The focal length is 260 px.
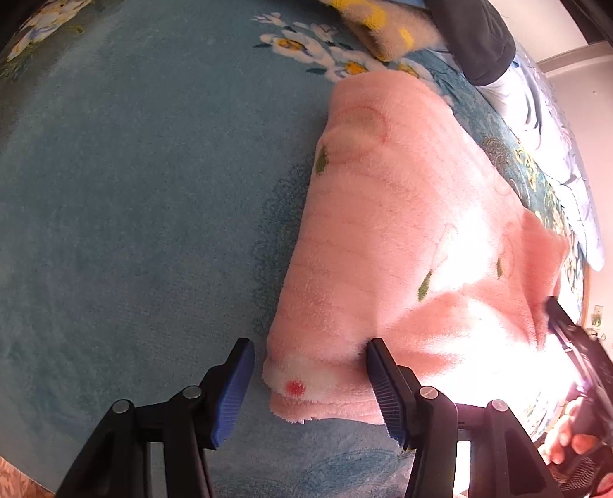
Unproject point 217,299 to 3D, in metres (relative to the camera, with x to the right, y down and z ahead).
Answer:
(-0.057, 0.031, 0.151)

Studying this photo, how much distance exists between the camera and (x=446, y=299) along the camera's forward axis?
14.4 centimetres

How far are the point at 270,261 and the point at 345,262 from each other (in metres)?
0.06

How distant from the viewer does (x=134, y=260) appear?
5.34 inches

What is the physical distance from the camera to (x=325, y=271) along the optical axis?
0.12 m

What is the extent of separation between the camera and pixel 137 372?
127 mm

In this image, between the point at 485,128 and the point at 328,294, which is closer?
the point at 328,294

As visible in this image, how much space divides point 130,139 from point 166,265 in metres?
0.10

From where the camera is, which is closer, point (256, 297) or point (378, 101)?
point (378, 101)

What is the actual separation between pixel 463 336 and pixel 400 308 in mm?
66

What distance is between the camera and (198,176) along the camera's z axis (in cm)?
15.4

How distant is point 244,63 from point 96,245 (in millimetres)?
183

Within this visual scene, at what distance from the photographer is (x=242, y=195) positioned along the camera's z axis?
0.16 meters

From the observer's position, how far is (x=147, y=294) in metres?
0.14

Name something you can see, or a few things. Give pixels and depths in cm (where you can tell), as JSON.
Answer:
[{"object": "pink fleece garment", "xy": [406, 242], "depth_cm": 12.4}, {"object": "teal floral blanket", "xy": [137, 192], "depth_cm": 13.9}, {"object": "yellow-patterned cloth", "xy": [368, 22]}]

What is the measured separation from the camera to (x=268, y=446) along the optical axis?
141mm

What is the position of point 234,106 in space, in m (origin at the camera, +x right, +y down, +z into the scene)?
(-0.054, -0.110, 0.165)

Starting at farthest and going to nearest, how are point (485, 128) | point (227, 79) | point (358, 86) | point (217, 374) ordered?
point (485, 128)
point (227, 79)
point (358, 86)
point (217, 374)
